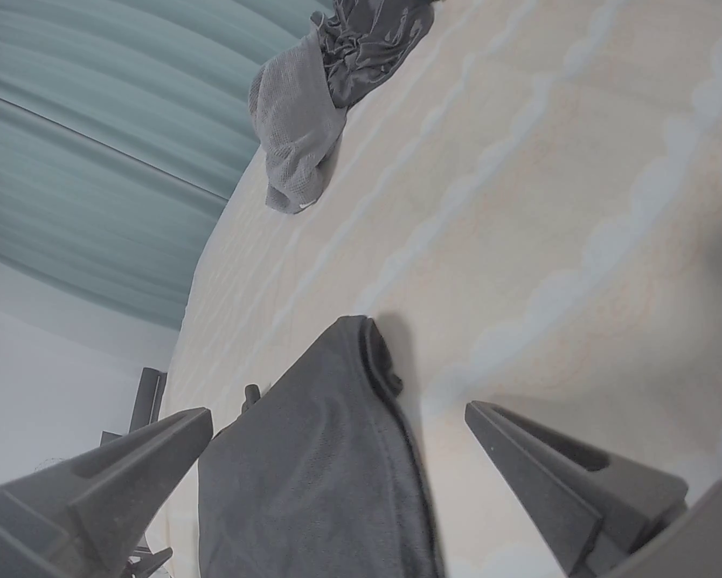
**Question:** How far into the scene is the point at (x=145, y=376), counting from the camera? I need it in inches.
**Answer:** 78.0

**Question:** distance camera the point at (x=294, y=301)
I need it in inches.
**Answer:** 10.3

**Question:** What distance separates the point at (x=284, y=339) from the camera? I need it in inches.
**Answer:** 9.9

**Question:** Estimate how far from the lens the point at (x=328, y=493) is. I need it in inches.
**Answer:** 5.0

